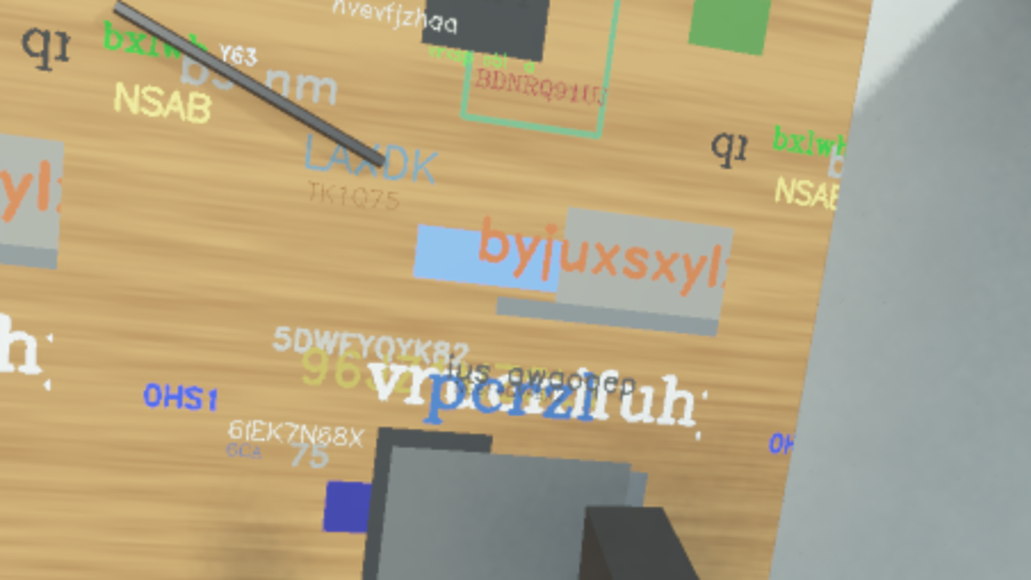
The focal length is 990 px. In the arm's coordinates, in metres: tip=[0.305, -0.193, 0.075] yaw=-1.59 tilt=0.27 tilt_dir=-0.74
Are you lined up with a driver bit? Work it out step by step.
Driver bit: at (247, 83)
Spot straight below the gripper: (241, 375)
Gap right in the picture ≈ 0.002 m
Gap up in the picture ≈ 0.077 m
Picture right, in the arm's axes = (cos(yaw), sin(yaw)) = (cos(-1.59), sin(-1.59)) = (-0.019, -1.000)
Picture up, in the arm's axes = (-sin(yaw), cos(yaw)) = (1.000, -0.019)
Move = gap right × picture right + gap up × picture up = 0.002 × (-0.019, -1.000) + 0.077 × (1.000, -0.019) = (0.077, -0.003) m
Target = tip + move = (0.305, -0.193) + (0.077, -0.003) = (0.382, -0.196) m
Distance to move = √(0.077² + (-0.003)²) = 0.077 m
Lined up (within 0.02 m)? 0.077 ≥ 0.02, so no
